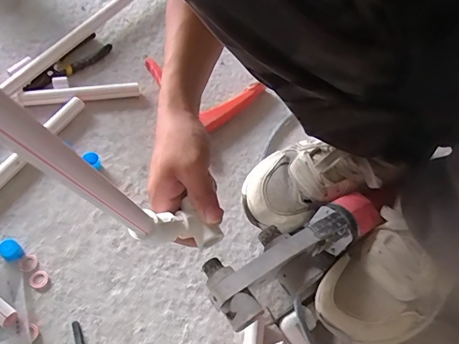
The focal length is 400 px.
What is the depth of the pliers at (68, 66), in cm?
64.9
